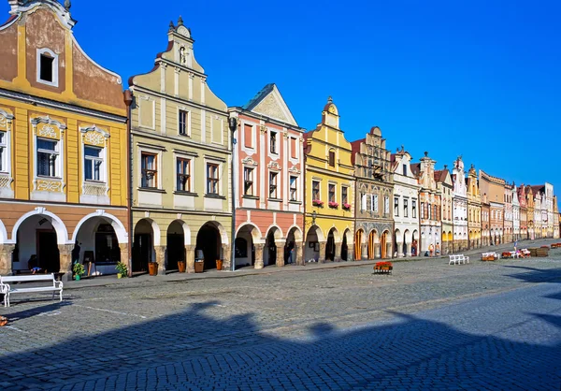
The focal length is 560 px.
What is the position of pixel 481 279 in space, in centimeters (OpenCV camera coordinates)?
(986, 411, 2738)

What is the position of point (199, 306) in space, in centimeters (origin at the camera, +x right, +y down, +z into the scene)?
(-229, 314, 1576)

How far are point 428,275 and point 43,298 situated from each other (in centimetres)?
2081

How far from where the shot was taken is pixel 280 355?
30.4ft

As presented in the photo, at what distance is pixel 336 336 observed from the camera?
11172mm

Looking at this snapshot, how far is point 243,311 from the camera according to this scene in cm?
1470

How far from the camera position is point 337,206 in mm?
44375

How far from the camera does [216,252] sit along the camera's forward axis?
35781mm

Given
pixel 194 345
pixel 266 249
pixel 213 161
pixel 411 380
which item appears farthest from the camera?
pixel 266 249

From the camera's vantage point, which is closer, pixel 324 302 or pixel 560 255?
pixel 324 302

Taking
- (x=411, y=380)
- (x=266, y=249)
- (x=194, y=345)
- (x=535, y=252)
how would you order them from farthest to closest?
(x=535, y=252), (x=266, y=249), (x=194, y=345), (x=411, y=380)

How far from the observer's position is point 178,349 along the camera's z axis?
9852mm

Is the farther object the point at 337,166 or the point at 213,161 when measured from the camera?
the point at 337,166

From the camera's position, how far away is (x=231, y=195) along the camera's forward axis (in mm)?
33656

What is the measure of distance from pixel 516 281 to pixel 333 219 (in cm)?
1900

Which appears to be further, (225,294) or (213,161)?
(213,161)

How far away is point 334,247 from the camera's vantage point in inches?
1823

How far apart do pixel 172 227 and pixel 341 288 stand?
1345 cm

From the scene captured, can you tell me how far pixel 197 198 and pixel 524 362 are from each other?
79.4 ft

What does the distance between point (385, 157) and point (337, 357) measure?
45.5 m

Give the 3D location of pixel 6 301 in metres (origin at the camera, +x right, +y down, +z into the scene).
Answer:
(-7.13, 2.76, 14.48)

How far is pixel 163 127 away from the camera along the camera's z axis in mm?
29141

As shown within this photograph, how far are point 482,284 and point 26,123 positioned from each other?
20.3m
